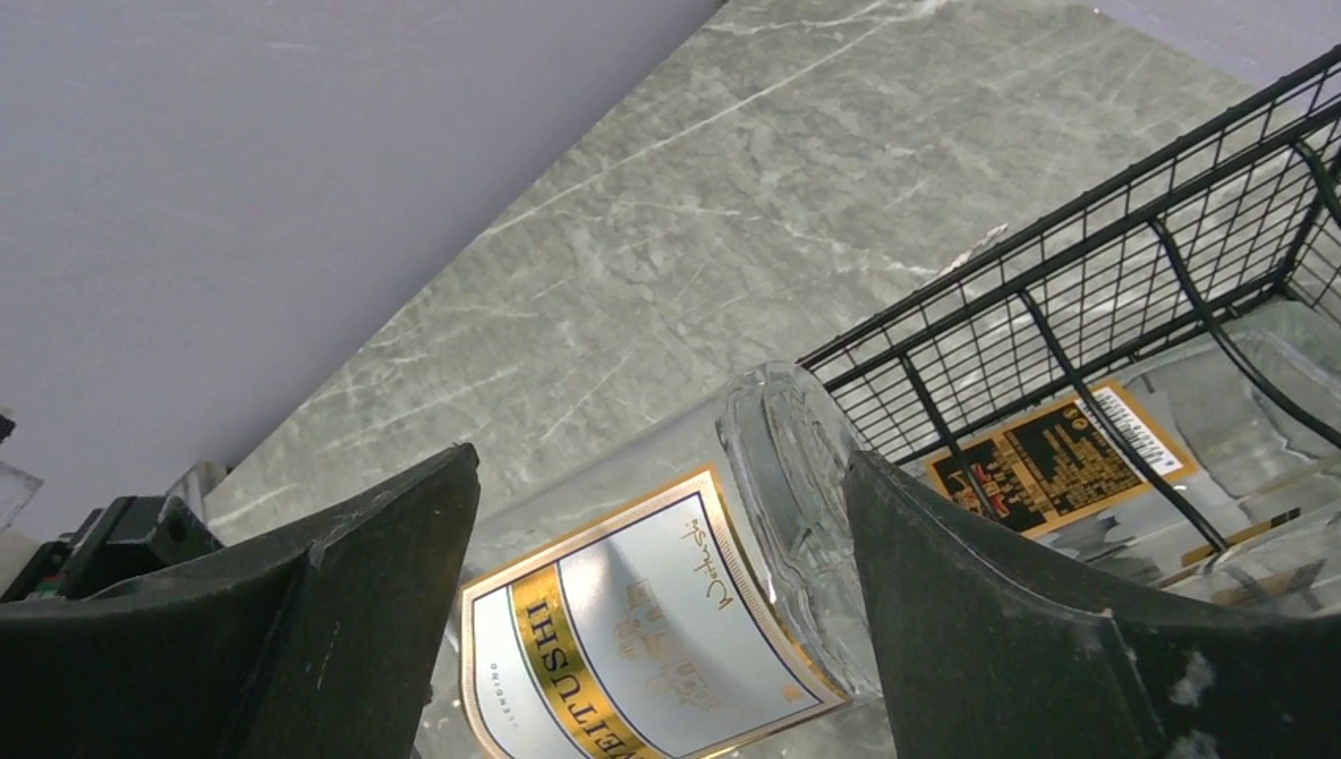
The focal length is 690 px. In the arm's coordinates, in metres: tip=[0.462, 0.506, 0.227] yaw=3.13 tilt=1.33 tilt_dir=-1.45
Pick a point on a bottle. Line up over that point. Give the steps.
Bottle: pixel (658, 636)
Going straight down, the gripper lands at: (674, 472)
Error right in the image ≈ -0.008 m
Error up in the image ≈ -0.035 m
Image right, in the arm's axes = (cos(yaw), sin(yaw)) = (cos(3.13), sin(3.13)) = (-1.000, 0.012)
Image up, in the arm's axes = (-sin(yaw), cos(yaw)) = (-0.012, -1.000)
Move = error right · image right + error up · image up = -0.008 · (-1.000, 0.012) + (-0.035) · (-0.012, -1.000) = (0.008, 0.035) m
New position = tip + move = (0.462, 0.506) + (0.008, 0.035) = (0.470, 0.541) m
Distance to move = √(0.008² + 0.035²) = 0.036 m
Lined up before moving (within 0.02 m)? 0.036 ≥ 0.02, so no
